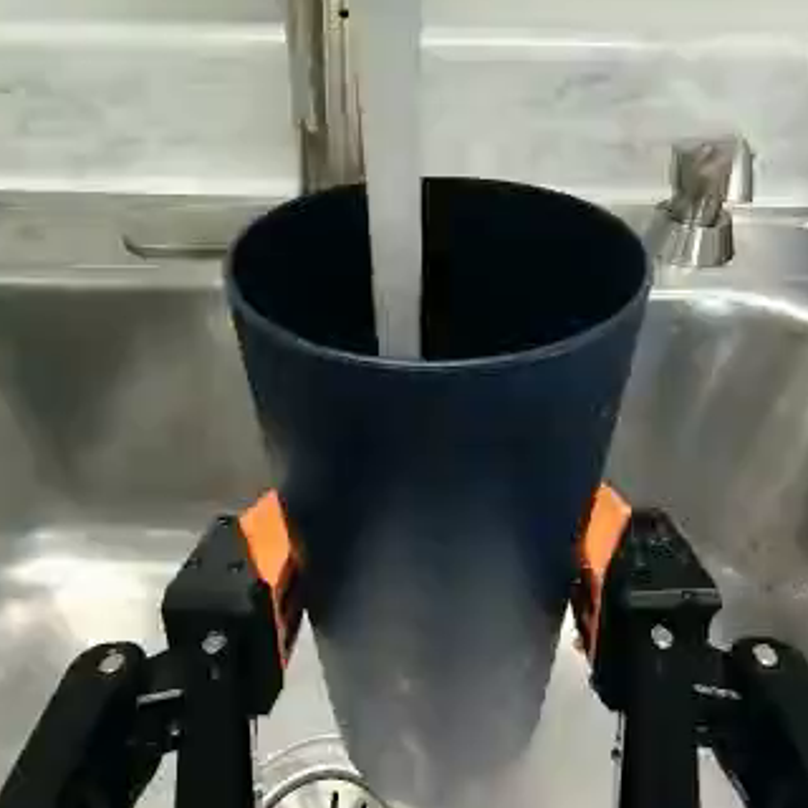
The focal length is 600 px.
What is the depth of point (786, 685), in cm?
11.2
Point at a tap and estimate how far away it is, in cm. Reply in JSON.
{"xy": [693, 228], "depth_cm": 32.6}
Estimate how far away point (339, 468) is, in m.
0.089
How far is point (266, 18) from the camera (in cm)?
36.7
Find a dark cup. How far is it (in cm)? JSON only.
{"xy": [440, 475], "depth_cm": 8.6}
